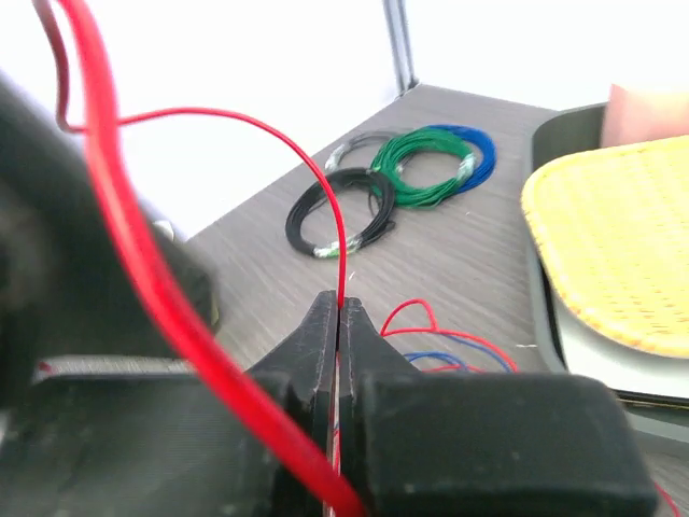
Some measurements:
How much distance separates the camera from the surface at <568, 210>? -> Somewhere near 32.4 centimeters.
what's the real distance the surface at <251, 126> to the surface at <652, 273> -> Straight line: 53.4 centimeters.
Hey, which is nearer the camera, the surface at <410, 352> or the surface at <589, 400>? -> The surface at <589, 400> sits closer.
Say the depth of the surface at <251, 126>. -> Depth: 62.8 centimeters.
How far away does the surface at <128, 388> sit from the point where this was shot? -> I'd estimate 3.4 centimeters.
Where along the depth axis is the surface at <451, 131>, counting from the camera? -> Approximately 56.3 centimeters.
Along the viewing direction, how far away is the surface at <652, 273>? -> 27.6 centimeters, roughly.
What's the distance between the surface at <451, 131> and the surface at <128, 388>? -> The distance is about 58.1 centimeters.
